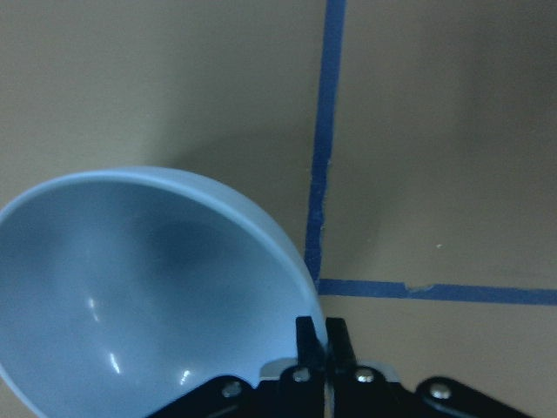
Taking depth into account, the point at (130, 115) and the point at (507, 400) are 11 inches apart.
The range from the camera to the point at (98, 24) is 8 inches.
The picture puts the point at (130, 115) at a depth of 9 inches.
Straight-line distance, the point at (516, 65) to the point at (61, 198): 9 inches.
The distance between the camera and the point at (516, 65) comes out to 8 inches.
The point at (219, 33) sits 8 inches from the camera.
